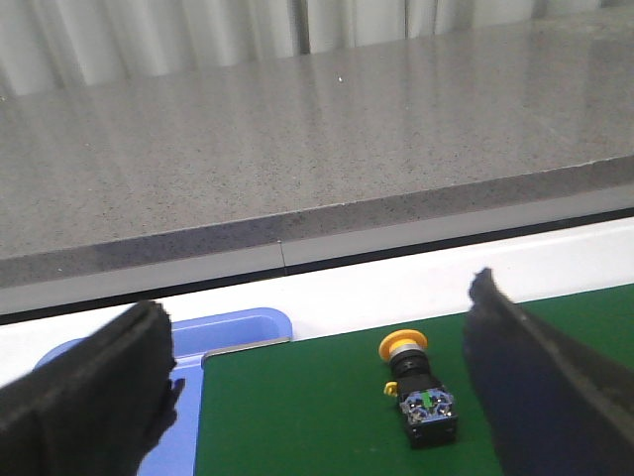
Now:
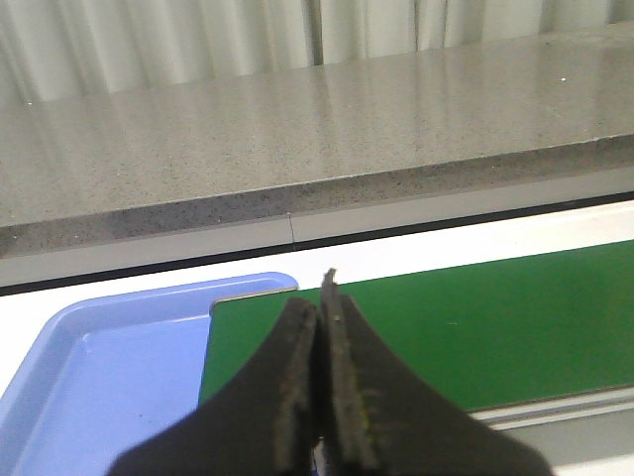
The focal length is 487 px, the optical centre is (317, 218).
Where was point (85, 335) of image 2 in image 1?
hidden
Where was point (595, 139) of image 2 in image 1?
[591, 162]
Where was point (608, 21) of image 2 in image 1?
[601, 4]
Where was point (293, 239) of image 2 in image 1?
[285, 263]
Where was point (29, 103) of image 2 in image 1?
[2, 98]
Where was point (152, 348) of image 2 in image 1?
hidden
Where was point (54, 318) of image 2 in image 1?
[42, 364]
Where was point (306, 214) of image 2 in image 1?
[297, 241]
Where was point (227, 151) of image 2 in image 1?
[213, 167]
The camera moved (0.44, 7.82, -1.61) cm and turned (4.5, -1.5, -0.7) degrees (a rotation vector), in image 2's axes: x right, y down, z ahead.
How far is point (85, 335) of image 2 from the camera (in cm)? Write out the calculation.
Same point in image 1: hidden, so can't triangulate
Depth ≈ 50.8 cm
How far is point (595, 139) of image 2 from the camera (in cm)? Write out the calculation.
Same point in image 1: (591, 162)
Lens distortion: small
With the camera's turn undone = (591, 162) rotated by (-4.5, 1.5, 0.7) degrees = (607, 203)
Parallax in y = 203 - 139 = 64 px
Pixels from centre = 203 - 218 = -15 px
Depth = (focal length × move down - pixels from centre × move ahead) / parallax = (487 × 7.82 - (-15) × (-1.61)) / 64 = (3808.34 - 24.15) / 64 = 3784.19 / 64 = 59.1 cm
